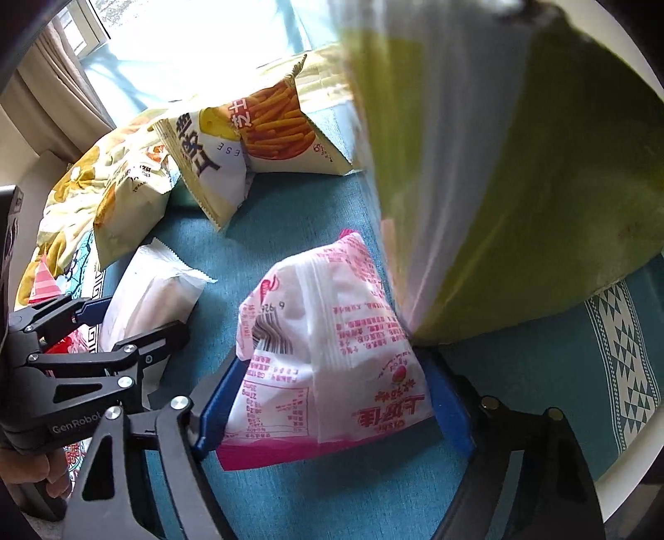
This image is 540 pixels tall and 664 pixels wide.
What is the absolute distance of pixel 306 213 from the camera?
169mm

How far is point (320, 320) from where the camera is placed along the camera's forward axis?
80 millimetres

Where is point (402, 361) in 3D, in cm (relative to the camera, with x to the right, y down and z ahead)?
(2.4, 2.7, 8.2)

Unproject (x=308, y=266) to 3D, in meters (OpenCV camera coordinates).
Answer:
(-0.008, -0.005, 0.086)

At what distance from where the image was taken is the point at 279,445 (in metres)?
0.076

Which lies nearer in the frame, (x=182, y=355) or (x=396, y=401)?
(x=396, y=401)

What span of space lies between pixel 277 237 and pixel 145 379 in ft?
0.424

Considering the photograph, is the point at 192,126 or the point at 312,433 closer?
the point at 312,433

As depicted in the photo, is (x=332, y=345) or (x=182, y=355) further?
(x=182, y=355)

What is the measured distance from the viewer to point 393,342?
0.271 feet

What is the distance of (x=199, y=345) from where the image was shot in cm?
14.3

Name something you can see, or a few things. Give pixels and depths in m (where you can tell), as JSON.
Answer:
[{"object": "pink bag", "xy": [328, 357], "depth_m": 0.077}, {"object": "green box", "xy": [539, 187]}]

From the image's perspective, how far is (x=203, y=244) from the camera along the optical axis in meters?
0.176

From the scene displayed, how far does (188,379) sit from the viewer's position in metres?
0.134

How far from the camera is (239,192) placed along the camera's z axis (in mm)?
160

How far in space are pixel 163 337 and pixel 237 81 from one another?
3.297 ft

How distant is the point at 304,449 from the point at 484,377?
91 mm

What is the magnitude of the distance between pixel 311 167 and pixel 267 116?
0.171ft
